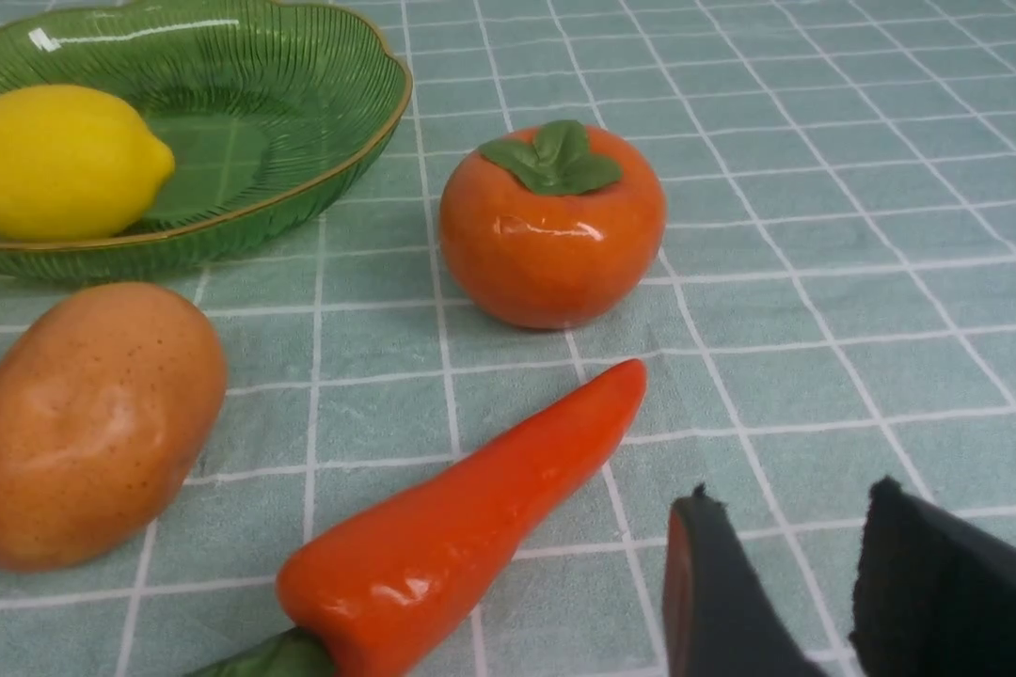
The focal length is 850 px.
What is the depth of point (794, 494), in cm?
27.1
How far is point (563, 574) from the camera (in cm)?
25.2
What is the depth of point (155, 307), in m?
0.265
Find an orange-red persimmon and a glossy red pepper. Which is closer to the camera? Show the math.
Orange-red persimmon: pixel (551, 236), depth ≈ 28.7 cm
Glossy red pepper: pixel (462, 508), depth ≈ 23.4 cm
Compare the depths: 23.4 < 28.7
Closer: glossy red pepper
